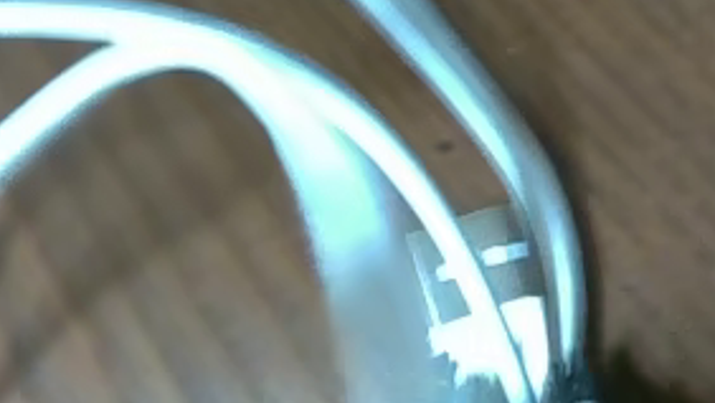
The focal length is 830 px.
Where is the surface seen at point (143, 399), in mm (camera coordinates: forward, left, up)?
(113, 27, -25)

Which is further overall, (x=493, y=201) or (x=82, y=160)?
(x=82, y=160)

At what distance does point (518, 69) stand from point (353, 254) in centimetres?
3.4

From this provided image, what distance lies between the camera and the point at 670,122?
0.105 m

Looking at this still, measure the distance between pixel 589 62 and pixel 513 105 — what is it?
12 mm

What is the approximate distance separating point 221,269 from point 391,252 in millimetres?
24

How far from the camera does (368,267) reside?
108 mm

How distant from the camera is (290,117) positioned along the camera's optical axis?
118 millimetres

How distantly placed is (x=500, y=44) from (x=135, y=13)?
5.6cm

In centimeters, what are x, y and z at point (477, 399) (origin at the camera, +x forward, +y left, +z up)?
(9.8, -1.5, -2.4)

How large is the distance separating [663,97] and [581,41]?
0.014m

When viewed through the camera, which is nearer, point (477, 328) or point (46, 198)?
point (477, 328)

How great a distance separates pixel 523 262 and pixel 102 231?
5.9 centimetres

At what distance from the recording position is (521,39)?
11.4cm

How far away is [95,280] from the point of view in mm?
120

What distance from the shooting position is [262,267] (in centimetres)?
11.4

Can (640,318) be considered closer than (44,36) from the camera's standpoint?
Yes

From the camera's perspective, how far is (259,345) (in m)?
0.111

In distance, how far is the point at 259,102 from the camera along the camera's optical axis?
0.121 m

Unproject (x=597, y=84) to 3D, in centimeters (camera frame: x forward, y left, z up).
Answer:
(10.9, -3.3, 1.6)

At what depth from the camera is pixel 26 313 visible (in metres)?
0.121
